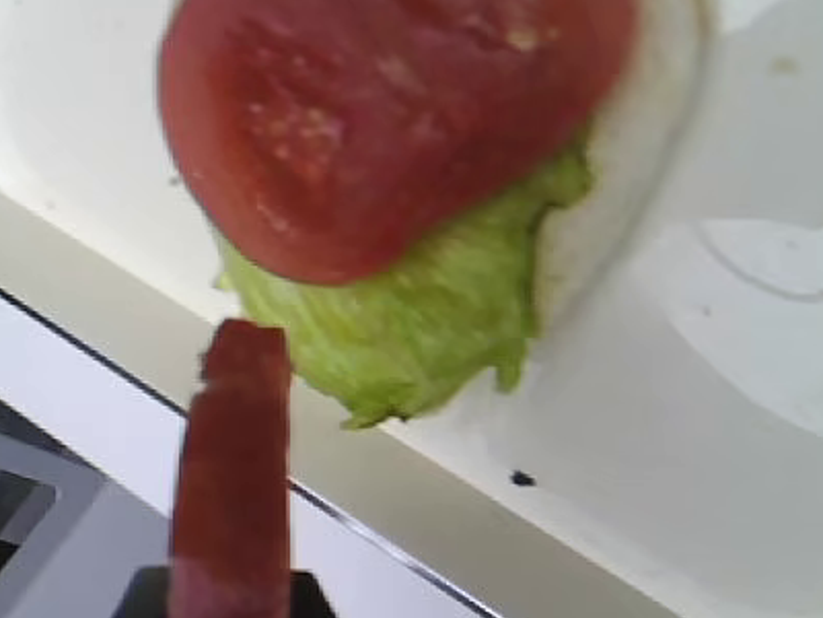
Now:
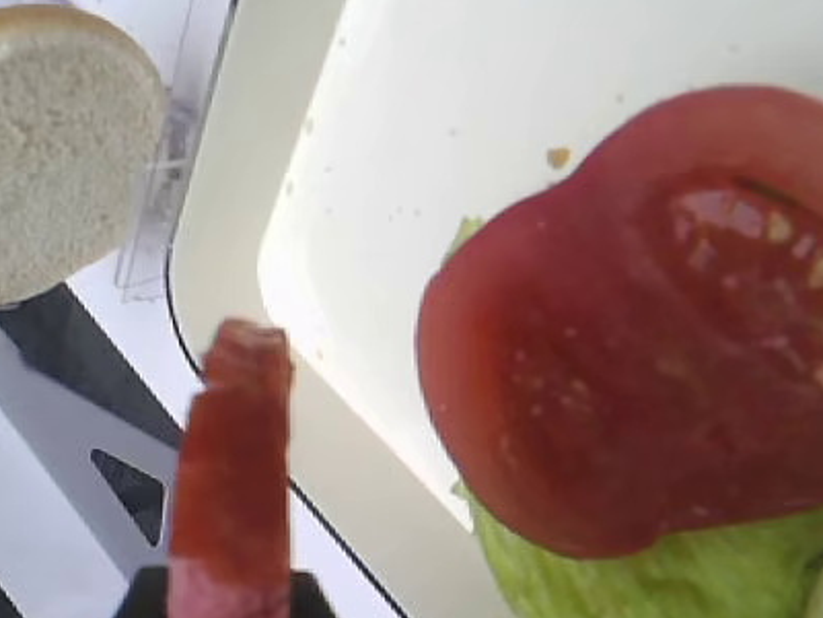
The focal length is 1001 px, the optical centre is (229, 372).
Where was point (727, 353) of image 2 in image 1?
[435, 39]
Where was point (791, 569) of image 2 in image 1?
[514, 242]
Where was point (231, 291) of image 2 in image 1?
out of view
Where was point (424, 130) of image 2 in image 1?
out of view
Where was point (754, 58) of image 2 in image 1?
out of view
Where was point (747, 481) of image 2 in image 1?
[470, 158]
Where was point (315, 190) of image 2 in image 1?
[11, 31]
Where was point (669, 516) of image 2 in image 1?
[412, 214]
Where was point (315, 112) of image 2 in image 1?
out of view
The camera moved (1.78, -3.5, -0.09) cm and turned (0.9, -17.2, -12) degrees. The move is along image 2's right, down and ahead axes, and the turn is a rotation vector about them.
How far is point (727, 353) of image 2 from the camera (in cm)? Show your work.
Match in image 1: (435, 39)
Lens distortion: small
Without the rotation = (435, 39) rotated by (-0.9, 17.2, 12) degrees = (851, 105)
Shift in y = 105 − 353 = -248 px
Pixels from centre = 105 − 372 = -267 px
Depth = (focal length × move down − pixels from centre × move ahead) / shift = (1001 × (-3.5) − (-267) × (-0.09)) / (-248) = (-3503.5 − 24.03) / (-248) = -3527.53 / (-248) = 14.2 cm
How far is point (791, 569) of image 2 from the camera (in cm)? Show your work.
Match in image 1: (514, 242)
Lens distortion: small
Without the rotation = (514, 242) rotated by (-0.9, 17.2, 12) degrees = (902, 346)
Shift in y = 346 − 569 = -223 px
Pixels from centre = 346 − 372 = -26 px
Depth = (focal length × move down − pixels from centre × move ahead) / shift = (1001 × (-3.5) − (-26) × (-0.09)) / (-223) = (-3503.5 − 2.34) / (-223) = -3505.84 / (-223) = 15.7 cm
